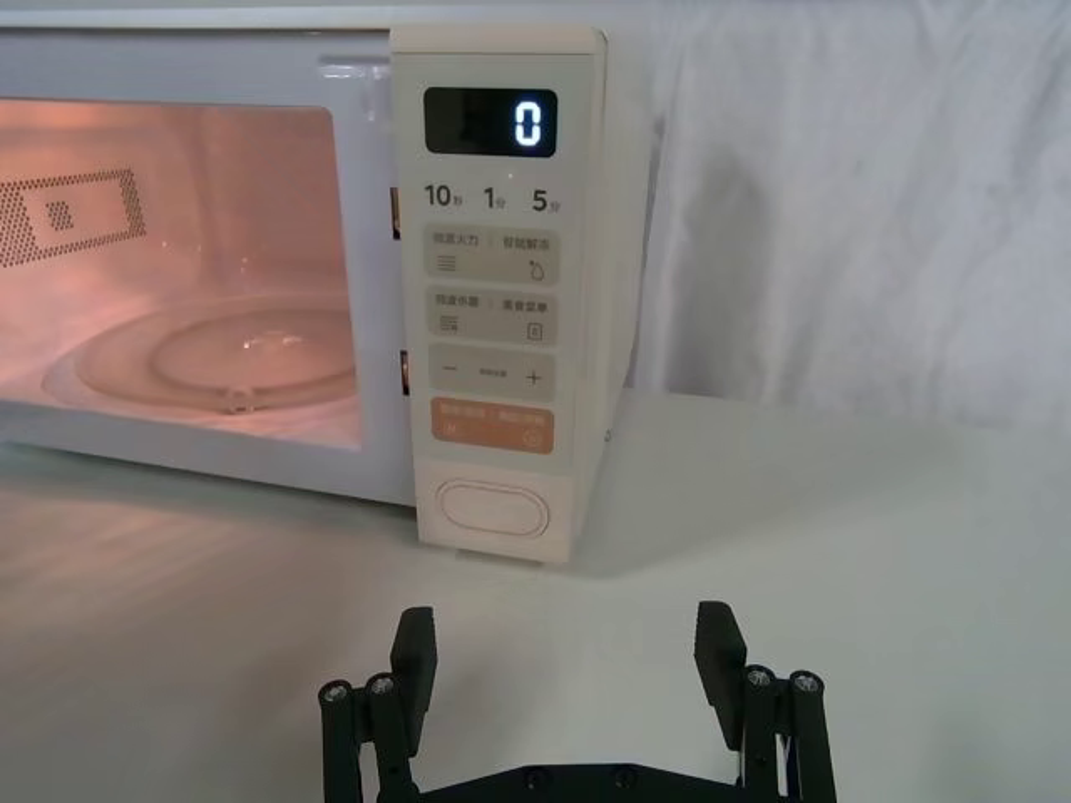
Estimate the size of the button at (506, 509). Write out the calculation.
True span: about 5.7 cm
Edge pixels: (435, 499), (547, 516)
Apparent span = sqrt((547 - 435)^2 + (516 - 499)^2) = 113 px
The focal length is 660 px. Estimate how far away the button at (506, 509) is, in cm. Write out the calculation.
Distance from the camera = focal length * true span / apparent span = 660 * 5.7 / 113 = 33.3 cm
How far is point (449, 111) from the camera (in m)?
0.251
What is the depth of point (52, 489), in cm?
40.0
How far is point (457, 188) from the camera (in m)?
0.263
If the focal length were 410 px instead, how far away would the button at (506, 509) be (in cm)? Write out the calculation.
Distance from the camera = focal length * true span / apparent span = 410 * 5.7 / 113 = 20.7 cm
